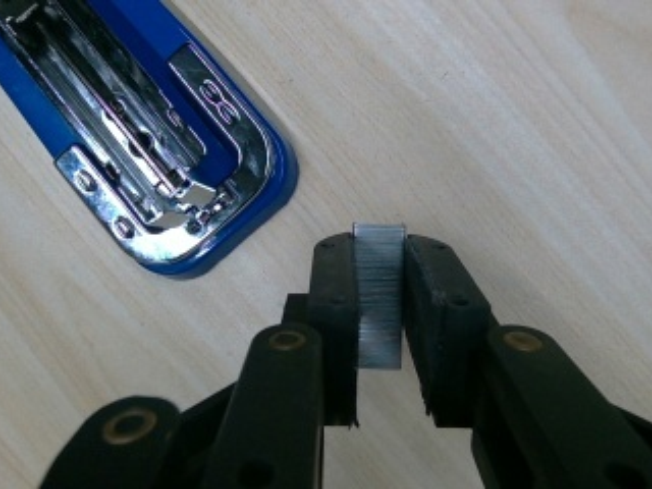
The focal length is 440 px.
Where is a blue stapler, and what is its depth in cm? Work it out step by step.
Position in the image: (176, 164)
Endpoints: (52, 154), (191, 35)
Apparent span = sqrt((191 - 52)**2 + (154 - 35)**2) = 183 px
True span ~ 5.4 cm
Distance = focal length * true span / apparent span = 440 * 5.4 / 183 = 13.0 cm
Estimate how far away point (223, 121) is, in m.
0.124
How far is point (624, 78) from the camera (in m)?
0.133
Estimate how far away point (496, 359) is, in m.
0.068
